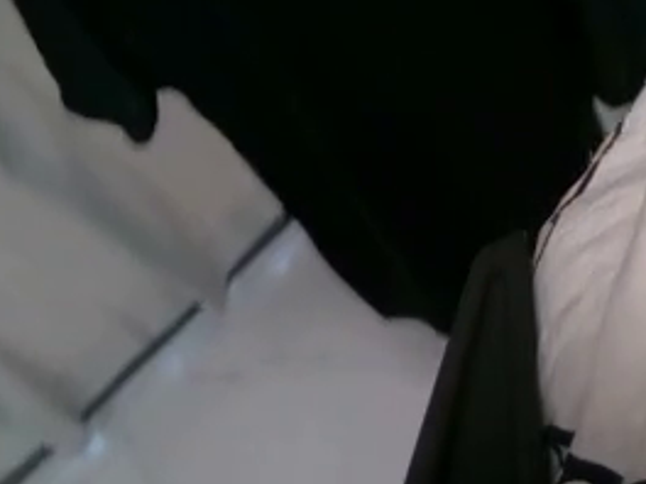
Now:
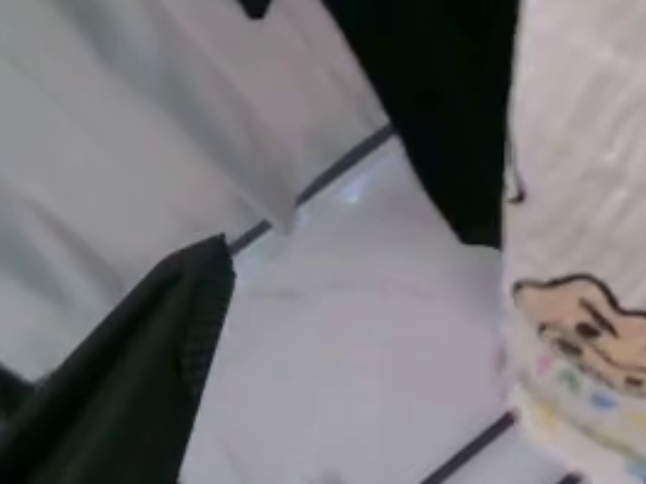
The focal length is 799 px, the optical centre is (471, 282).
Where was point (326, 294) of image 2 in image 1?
[267, 372]
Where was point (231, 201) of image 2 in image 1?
[162, 291]
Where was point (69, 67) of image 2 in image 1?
out of view
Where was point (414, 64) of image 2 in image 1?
[308, 168]
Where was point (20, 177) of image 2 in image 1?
out of view
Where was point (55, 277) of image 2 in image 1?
out of view
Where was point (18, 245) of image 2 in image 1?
out of view
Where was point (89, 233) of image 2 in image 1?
[18, 343]
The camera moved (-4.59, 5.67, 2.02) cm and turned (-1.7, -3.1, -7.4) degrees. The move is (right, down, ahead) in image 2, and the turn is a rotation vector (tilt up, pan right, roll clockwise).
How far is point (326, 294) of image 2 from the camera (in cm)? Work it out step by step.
Same point in image 1: (267, 372)
Lens distortion: small
Corrected for the turn = (267, 372) rotated by (1.7, 3.1, 7.4) degrees = (305, 323)
Shift in y = 323 − 294 = 29 px
Pixels from centre = 323 − 282 = 41 px
Depth = (focal length × move down − pixels from centre × move ahead) ÷ shift = (799 × 5.67 − 41 × 2.02) ÷ 29 = (4530.33 − 82.82) ÷ 29 = 4447.51 ÷ 29 = 153.4 cm
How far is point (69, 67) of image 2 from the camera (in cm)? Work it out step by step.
Same point in image 1: out of view, so can't triangulate
Estimated depth ≈ 125.7 cm
